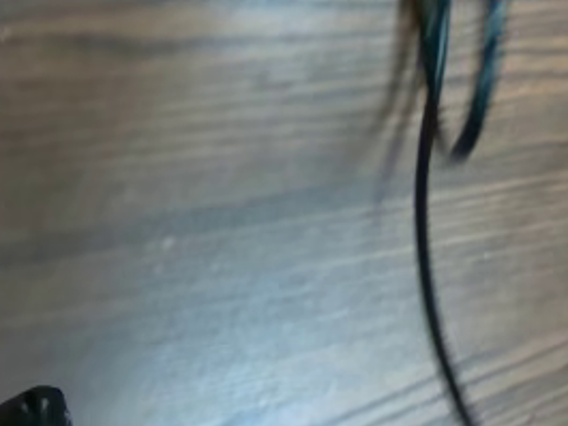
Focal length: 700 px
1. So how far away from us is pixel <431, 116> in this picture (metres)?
Looks like 0.265 m.
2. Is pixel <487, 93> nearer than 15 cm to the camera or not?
no
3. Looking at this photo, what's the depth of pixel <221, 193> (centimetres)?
It's 26.6 cm away.
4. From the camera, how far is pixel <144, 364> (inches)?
Roughly 11.2 in.
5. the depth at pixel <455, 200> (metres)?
Its depth is about 0.277 m.
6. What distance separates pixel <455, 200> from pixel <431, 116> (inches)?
roughly 1.4 in
